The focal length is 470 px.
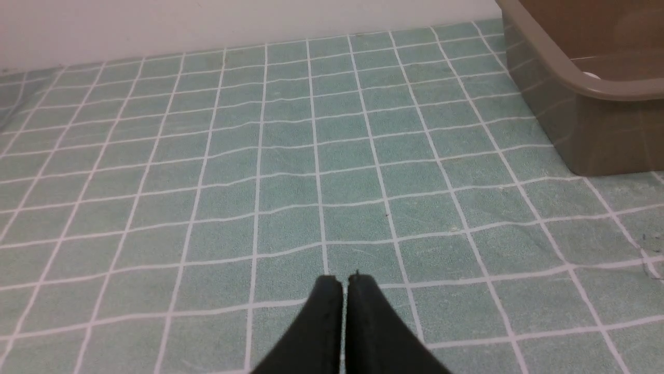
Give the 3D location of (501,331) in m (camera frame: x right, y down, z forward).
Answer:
(0.091, 0.075, 0.256)

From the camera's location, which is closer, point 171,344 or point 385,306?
point 385,306

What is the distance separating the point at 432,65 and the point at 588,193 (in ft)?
0.71

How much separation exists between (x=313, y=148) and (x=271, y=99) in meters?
0.10

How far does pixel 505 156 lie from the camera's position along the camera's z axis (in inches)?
14.41

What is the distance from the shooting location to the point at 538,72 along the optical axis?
0.36m

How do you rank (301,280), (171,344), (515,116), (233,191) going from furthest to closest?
1. (515,116)
2. (233,191)
3. (301,280)
4. (171,344)

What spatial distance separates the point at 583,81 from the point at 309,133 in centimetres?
21.8

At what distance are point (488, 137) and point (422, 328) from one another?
0.626ft

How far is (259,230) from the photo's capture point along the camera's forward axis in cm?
32.8

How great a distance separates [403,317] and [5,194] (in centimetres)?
33.5

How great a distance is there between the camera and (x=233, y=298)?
0.940 ft

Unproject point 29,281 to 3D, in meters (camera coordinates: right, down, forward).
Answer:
(-0.200, 0.059, 0.310)

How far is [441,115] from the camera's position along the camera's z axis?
1.369 feet

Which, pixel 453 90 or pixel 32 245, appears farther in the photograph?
pixel 453 90

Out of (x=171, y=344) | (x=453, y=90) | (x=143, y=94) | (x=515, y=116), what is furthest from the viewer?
(x=143, y=94)

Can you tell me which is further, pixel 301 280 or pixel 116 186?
pixel 116 186

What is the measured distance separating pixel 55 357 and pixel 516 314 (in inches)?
10.29

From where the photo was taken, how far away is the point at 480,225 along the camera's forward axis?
1.031 ft

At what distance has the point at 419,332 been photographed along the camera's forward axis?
0.26 metres

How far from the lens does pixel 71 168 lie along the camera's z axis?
0.40 m

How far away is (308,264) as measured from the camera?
30.2cm

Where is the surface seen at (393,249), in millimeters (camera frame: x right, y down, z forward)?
(39, 37, 305)
